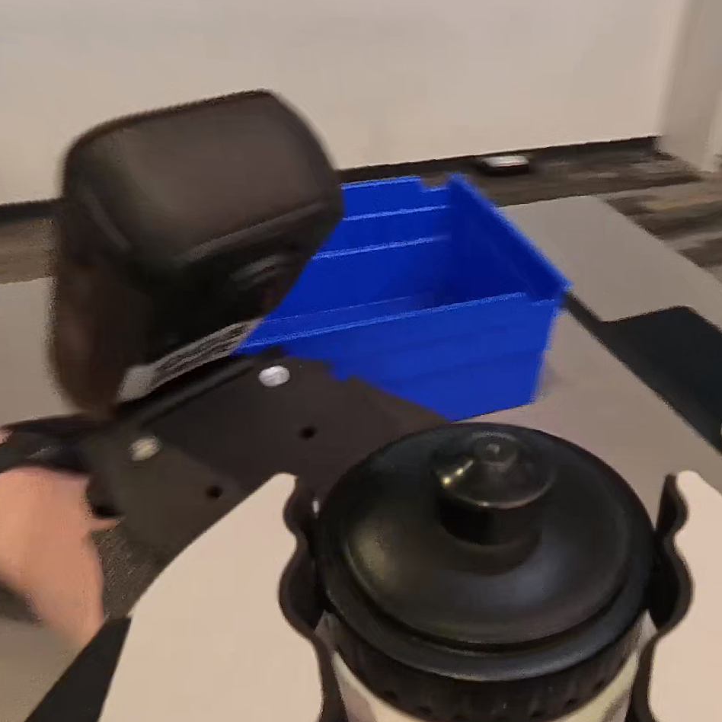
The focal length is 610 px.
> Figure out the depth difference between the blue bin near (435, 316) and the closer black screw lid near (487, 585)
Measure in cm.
Around 29.4 cm.
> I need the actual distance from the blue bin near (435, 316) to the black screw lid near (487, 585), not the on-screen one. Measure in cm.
Around 30.2 cm.
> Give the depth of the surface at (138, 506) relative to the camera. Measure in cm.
Around 16.0 cm.
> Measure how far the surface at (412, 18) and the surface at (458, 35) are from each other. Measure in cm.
Around 20.9 cm.
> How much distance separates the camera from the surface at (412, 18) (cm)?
Around 285.6 cm.
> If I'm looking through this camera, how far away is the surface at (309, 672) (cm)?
Around 7.6 cm.
